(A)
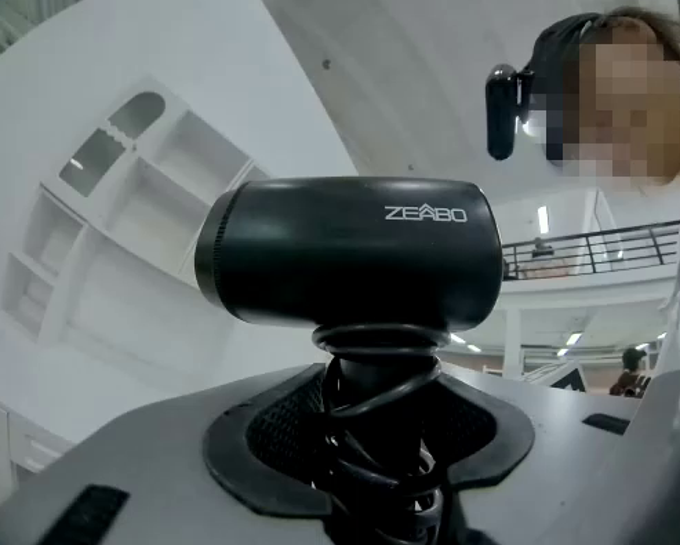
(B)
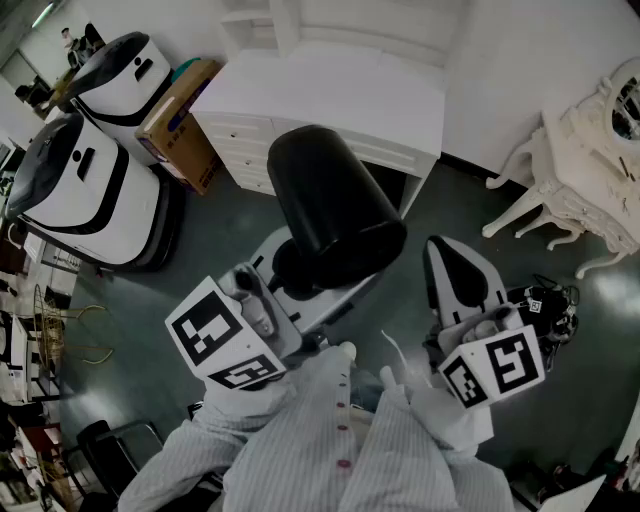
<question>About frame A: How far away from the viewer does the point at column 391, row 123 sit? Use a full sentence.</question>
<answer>From where the picture was taken, the point at column 391, row 123 is about 3.56 m away.</answer>
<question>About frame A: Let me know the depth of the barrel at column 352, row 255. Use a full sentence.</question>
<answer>The barrel at column 352, row 255 appears at a camera distance of 0.08 m.</answer>
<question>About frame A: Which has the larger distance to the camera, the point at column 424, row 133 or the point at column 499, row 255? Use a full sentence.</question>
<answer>Of the point at column 424, row 133 and the point at column 499, row 255, the camera is farther from the point at column 424, row 133.</answer>
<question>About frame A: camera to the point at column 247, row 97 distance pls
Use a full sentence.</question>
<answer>The photo places the point at column 247, row 97 at a depth of 1.04 m.</answer>
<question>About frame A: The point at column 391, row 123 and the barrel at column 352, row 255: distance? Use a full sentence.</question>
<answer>The direct distance between the point at column 391, row 123 and the barrel at column 352, row 255 works out to 4.71 m.</answer>
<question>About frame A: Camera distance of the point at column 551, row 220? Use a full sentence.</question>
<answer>The distance from the camera to the point at column 551, row 220 is 3.64 m.</answer>
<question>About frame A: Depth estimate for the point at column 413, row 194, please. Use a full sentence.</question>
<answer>The point at column 413, row 194 lies at roughly 0.09 m from the camera.</answer>
